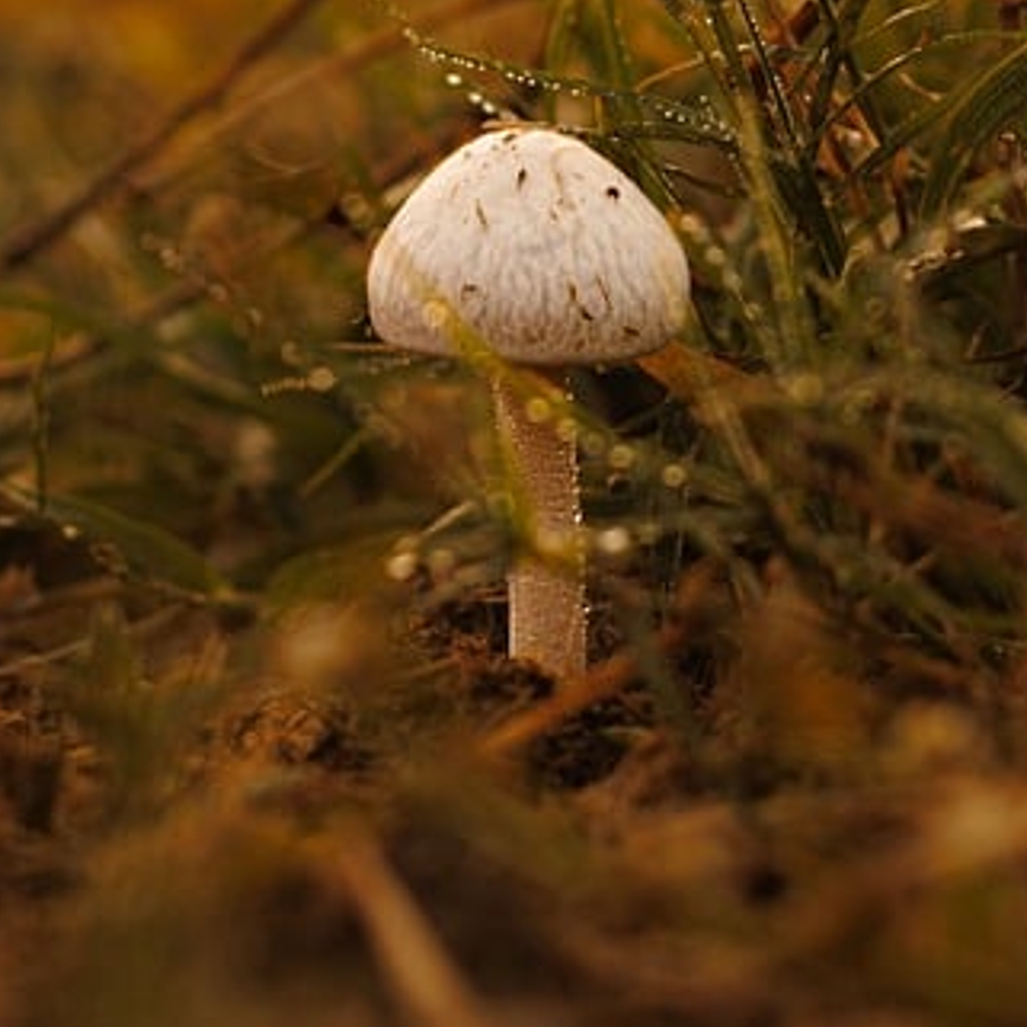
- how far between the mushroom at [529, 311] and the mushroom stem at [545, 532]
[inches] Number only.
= 1.3
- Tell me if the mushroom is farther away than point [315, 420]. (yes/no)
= No.
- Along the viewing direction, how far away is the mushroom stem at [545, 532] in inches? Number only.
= 17.2
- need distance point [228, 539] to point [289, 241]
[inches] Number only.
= 1.9
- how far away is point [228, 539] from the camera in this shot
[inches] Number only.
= 21.6
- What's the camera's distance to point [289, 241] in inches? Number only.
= 21.7
